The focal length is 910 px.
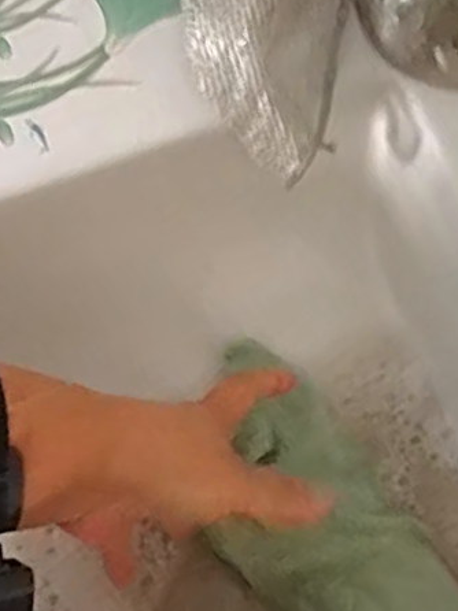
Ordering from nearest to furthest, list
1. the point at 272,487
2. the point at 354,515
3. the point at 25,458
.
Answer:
the point at 25,458
the point at 272,487
the point at 354,515

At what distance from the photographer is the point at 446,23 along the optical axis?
0.41m

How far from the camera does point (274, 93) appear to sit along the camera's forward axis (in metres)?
0.42

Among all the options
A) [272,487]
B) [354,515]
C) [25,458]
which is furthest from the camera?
[354,515]

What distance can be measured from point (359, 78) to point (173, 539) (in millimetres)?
255

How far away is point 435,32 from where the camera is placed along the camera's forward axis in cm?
41.0

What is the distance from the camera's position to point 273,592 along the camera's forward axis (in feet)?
1.56

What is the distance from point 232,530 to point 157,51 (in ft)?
0.80

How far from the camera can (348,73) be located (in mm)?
449

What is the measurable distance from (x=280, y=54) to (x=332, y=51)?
3.3 centimetres

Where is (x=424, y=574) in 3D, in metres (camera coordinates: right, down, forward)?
(0.103, 0.141, 0.477)

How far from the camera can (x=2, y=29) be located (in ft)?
1.44

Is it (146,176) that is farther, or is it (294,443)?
(294,443)

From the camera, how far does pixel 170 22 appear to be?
0.44 metres

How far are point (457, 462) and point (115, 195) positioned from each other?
0.24m

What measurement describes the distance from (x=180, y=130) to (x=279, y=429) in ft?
0.57

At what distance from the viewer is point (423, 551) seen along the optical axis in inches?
18.92

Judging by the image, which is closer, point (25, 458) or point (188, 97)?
point (25, 458)

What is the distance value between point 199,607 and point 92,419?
171 millimetres

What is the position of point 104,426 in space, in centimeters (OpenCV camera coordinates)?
(-4.8, 4.7, 35.5)

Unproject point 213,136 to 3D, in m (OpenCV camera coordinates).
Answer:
(-0.007, -0.080, 0.432)

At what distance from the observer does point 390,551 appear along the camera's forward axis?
18.94 inches

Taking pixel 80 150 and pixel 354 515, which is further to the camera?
pixel 354 515
